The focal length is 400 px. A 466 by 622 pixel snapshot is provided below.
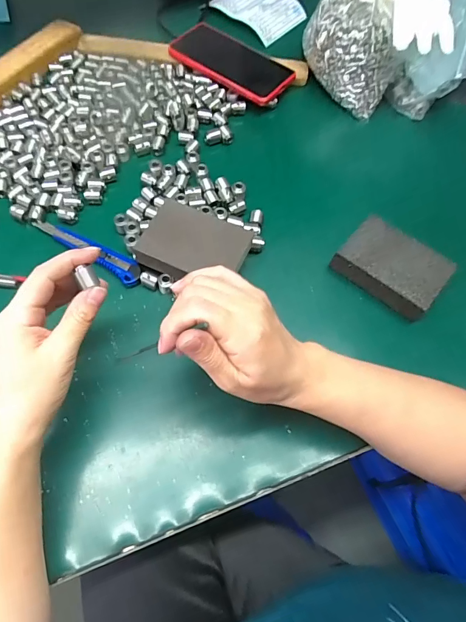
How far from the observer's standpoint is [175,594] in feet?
1.157

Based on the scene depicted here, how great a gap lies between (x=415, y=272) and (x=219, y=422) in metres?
0.241

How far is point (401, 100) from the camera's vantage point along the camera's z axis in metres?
0.546

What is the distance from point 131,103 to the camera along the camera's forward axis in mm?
499

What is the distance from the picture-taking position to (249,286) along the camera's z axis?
29.1cm

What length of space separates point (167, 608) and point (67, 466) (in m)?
0.155

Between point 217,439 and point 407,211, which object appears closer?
point 217,439

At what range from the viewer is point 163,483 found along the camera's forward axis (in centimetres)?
32.5

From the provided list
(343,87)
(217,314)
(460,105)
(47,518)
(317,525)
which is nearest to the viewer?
(217,314)

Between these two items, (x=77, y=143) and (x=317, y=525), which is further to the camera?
(x=317, y=525)

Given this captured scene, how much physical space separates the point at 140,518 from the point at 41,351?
0.161 meters

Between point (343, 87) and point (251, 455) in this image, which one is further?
point (343, 87)

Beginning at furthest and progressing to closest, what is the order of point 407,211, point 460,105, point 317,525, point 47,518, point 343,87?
point 317,525 → point 407,211 → point 460,105 → point 343,87 → point 47,518

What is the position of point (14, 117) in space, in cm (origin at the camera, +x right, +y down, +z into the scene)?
(-27.2, -24.1, 46.8)

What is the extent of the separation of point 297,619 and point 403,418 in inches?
6.12

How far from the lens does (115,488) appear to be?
319mm

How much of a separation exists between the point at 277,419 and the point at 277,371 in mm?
108

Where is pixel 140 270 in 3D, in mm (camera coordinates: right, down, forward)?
(-96, -41, 398)

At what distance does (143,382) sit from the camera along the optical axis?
36.2 cm

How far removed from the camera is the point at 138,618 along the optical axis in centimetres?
34.9

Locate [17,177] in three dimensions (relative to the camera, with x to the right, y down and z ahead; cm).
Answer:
(-24.7, -15.3, 43.1)

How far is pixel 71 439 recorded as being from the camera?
0.334 m
